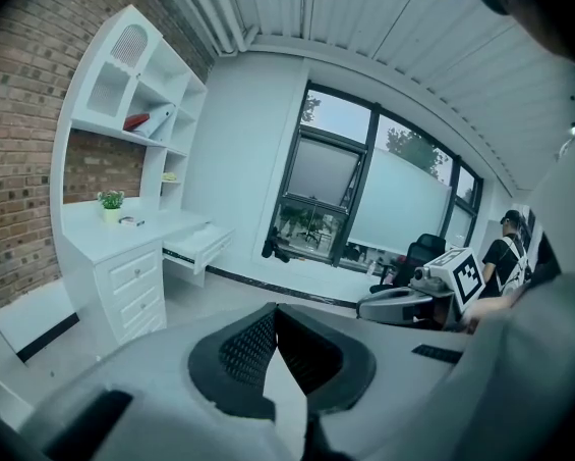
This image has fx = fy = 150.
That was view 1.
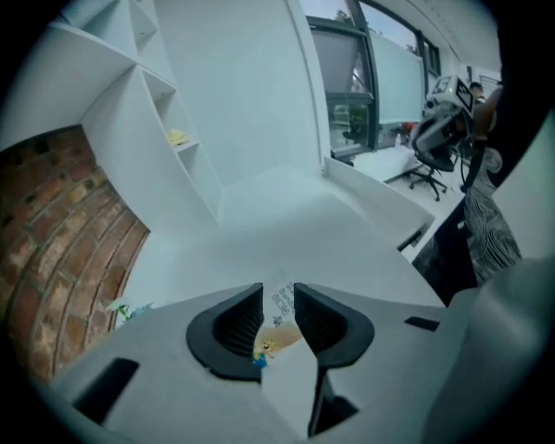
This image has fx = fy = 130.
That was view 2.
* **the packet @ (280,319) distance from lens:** 0.17 m
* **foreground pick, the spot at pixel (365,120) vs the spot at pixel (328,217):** the spot at pixel (328,217)
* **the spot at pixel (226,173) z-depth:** 0.85 m
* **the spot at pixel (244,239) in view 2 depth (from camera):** 0.33 m
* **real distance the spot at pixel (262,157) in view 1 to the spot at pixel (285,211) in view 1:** 0.70 m
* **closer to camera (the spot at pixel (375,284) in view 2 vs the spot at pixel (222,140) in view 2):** the spot at pixel (375,284) in view 2
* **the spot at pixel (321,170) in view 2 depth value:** 0.69 m
